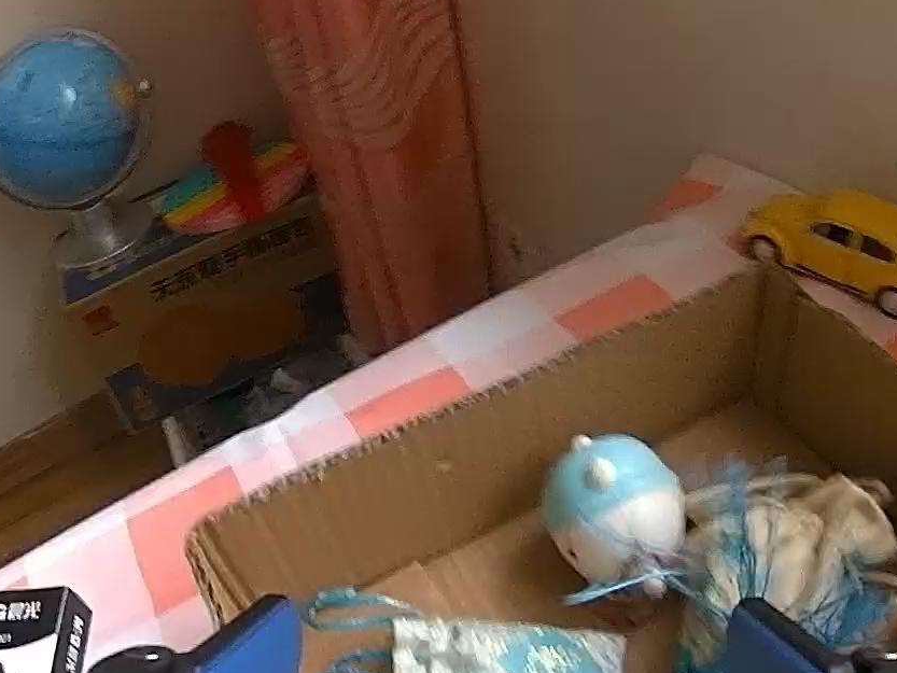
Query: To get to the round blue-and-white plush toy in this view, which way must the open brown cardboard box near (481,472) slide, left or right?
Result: Right
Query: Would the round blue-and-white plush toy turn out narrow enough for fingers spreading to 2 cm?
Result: No
